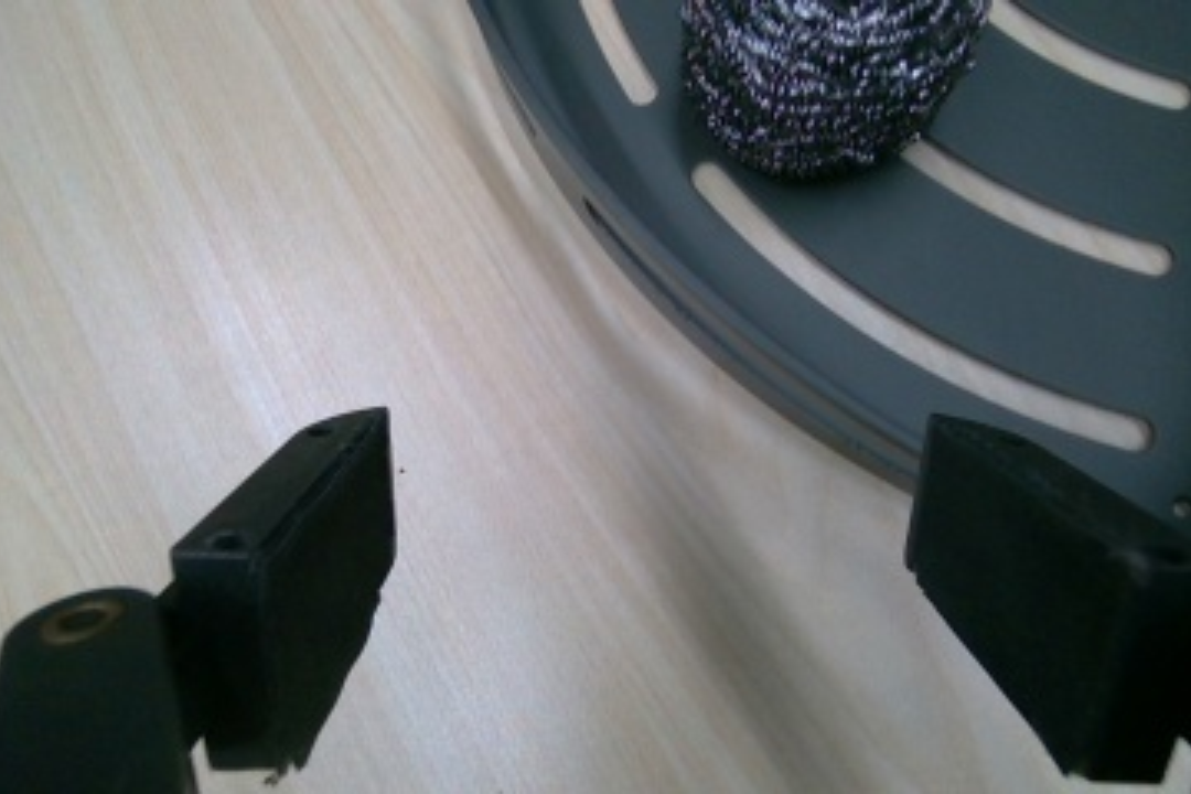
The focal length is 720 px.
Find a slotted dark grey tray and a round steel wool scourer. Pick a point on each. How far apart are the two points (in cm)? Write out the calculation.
Slotted dark grey tray: pixel (1146, 345), depth ≈ 15.9 cm
Round steel wool scourer: pixel (818, 74), depth ≈ 14.1 cm
Gap across the image ≈ 9.5 cm
Depth gap = 15.9 − 14.1 = 1.8 cm
Straight-line distance = √(gap across the image² + depth gap²) = √(9.5² + 1.8²) = 9.7 cm
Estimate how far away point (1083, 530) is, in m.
0.068
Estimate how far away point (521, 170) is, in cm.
18.3
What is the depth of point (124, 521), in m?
0.182
